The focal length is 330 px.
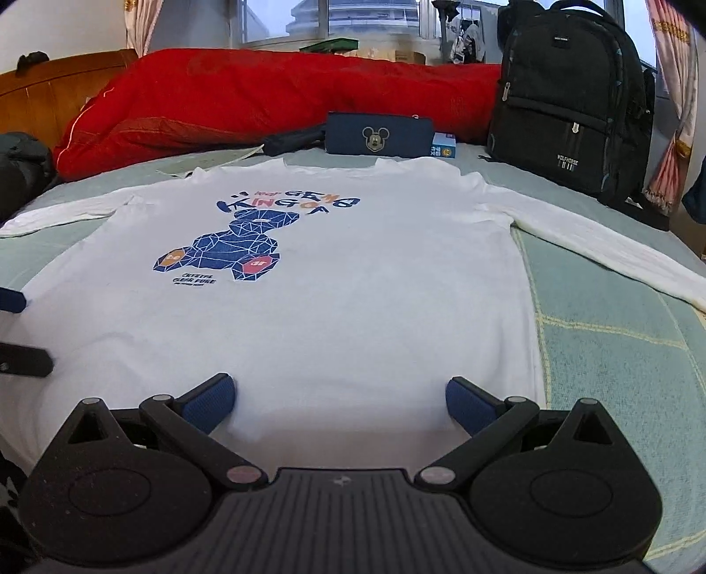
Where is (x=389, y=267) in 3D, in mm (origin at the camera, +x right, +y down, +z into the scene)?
(31, -23, 211)

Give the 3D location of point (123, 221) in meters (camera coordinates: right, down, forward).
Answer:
(-0.254, -0.095, 0.312)

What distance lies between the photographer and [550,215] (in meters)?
0.30

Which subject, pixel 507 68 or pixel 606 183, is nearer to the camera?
pixel 606 183

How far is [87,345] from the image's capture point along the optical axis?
0.16 metres

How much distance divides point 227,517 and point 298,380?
10.0cm

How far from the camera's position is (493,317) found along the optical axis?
0.553 feet

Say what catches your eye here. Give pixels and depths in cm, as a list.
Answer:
- black backpack (569, 97): 41.0 cm
- red quilt (264, 97): 67.2 cm
- pale green checked sheet (618, 331): 16.4 cm
- navy pouch (379, 134): 53.3 cm
- white long-sleeved shirt (331, 309): 18.0 cm

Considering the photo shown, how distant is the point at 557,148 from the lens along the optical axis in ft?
1.53

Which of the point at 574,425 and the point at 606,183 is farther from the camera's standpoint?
the point at 606,183

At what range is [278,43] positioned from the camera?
197.5 centimetres

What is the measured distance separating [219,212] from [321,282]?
17.4 cm

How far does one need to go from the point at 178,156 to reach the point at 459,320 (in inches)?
30.97

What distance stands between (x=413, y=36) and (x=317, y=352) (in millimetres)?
2674

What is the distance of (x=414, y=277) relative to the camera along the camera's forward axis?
202 millimetres

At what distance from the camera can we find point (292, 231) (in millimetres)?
262

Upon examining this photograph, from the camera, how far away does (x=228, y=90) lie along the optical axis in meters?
0.70

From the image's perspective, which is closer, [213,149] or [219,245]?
[219,245]
